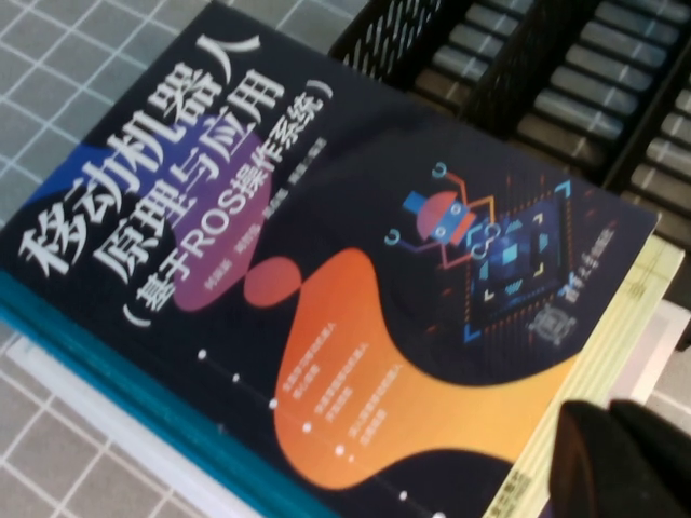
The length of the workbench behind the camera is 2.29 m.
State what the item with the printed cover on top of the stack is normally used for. It is a book, normally used for reading and learning about a subject.
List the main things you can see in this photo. There is a stack of books, black slotted plastic items, a tiled surface and a dark gripper tip at the edge.
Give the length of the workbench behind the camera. 2.29 m
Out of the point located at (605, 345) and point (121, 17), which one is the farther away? Point (121, 17) is the farther one.
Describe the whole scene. A dark-covered book with white Chinese lettering and a cartoon robot lies on top of a stack on a surface with a grid of pale lines. Black slotted plastic items sit behind it at the upper right. A dark, blurry gripper tip pokes in at the lower right.
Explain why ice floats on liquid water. Ice floats because water expands as it freezes, making ice less dense than liquid water.
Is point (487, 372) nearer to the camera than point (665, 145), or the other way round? Closer: point (487, 372)
